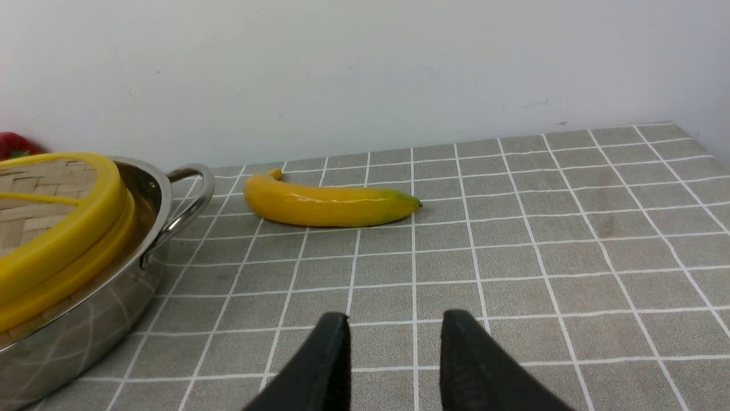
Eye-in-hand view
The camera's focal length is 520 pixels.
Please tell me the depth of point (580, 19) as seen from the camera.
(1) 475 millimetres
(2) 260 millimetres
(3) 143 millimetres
1
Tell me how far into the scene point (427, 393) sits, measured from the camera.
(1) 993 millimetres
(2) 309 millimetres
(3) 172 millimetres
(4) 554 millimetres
2
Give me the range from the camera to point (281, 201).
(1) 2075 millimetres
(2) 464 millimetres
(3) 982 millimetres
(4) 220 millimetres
2
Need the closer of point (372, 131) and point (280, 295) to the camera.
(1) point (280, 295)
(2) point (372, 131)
1
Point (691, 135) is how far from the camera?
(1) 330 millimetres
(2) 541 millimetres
2
